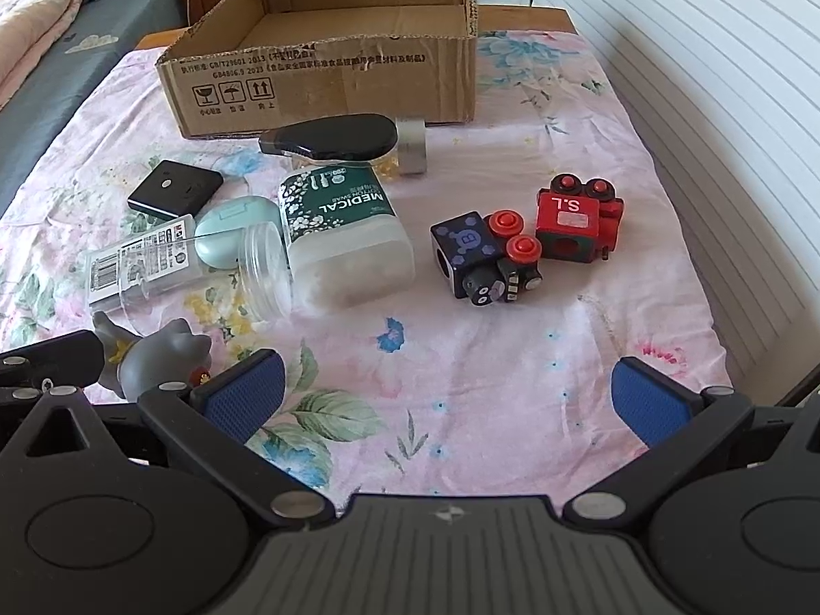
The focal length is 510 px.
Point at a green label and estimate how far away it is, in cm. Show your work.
Location: (328, 198)
Endpoints: (281, 211), (380, 184)
Apparent size = sqrt((380 - 281)**2 + (211 - 184)**2) = 103 px
Real size ~ 5.8 cm
Depth = focal length * real size / apparent size = 510 * 5.8 / 103 = 28.7 cm
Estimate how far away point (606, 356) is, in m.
0.252
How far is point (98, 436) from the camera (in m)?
0.061
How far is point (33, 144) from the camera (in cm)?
55.7
